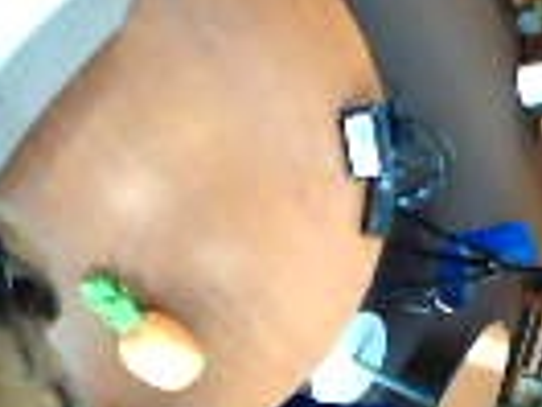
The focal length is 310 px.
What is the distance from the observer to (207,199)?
44.0 centimetres

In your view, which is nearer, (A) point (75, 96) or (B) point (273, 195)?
(A) point (75, 96)

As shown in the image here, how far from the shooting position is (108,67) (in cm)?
37.4

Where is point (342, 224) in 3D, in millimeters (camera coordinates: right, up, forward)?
(128, -40, 556)

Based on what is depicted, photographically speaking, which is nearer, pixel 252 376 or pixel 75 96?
pixel 75 96

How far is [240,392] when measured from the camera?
477 millimetres

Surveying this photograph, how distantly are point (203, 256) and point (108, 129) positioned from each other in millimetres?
210

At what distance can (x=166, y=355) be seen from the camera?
1.107ft

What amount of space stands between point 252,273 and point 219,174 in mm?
157

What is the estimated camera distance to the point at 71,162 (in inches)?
14.08

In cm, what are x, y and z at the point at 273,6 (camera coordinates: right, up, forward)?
(-0.8, 32.6, 45.4)

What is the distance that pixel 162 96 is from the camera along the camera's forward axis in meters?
0.400

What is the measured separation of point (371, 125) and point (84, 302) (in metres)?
0.487

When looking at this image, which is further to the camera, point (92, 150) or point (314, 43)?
point (314, 43)

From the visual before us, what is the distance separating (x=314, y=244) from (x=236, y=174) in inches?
7.20

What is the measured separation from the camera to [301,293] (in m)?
0.525

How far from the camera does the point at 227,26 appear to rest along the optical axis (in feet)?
1.402

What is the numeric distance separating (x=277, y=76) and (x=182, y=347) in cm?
40.3

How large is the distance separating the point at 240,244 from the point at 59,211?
0.809ft

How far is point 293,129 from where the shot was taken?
0.490 metres

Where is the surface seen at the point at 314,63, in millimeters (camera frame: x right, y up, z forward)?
(70, 241, 497)
